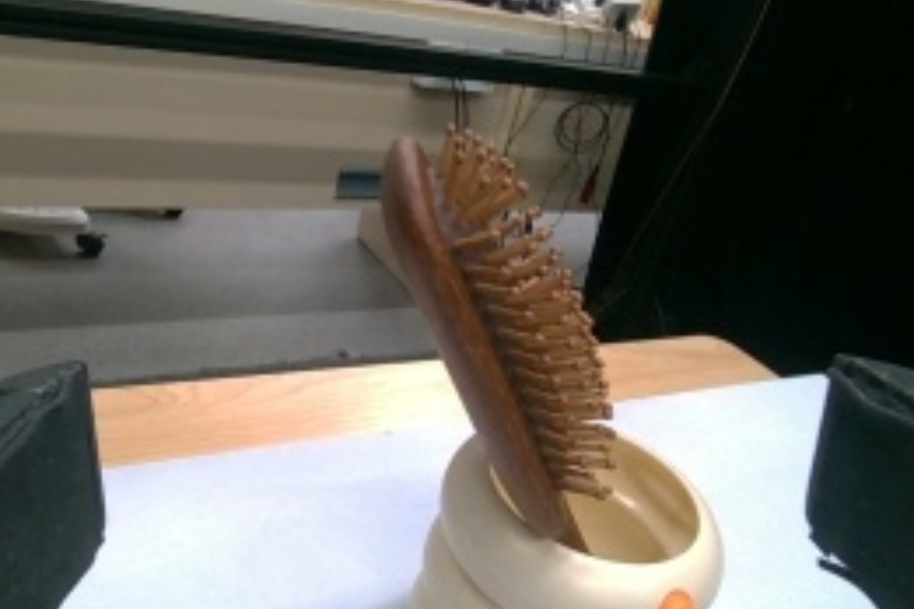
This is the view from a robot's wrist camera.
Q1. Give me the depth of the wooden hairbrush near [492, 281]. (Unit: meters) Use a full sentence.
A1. Relative to the camera, the wooden hairbrush near [492, 281] sits at a depth of 0.195 m.

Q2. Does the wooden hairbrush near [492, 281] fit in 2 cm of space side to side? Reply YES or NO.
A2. NO.

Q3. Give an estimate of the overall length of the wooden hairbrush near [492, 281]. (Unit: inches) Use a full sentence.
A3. Taking its longest dimension, the wooden hairbrush near [492, 281] measures about 4.1 in.

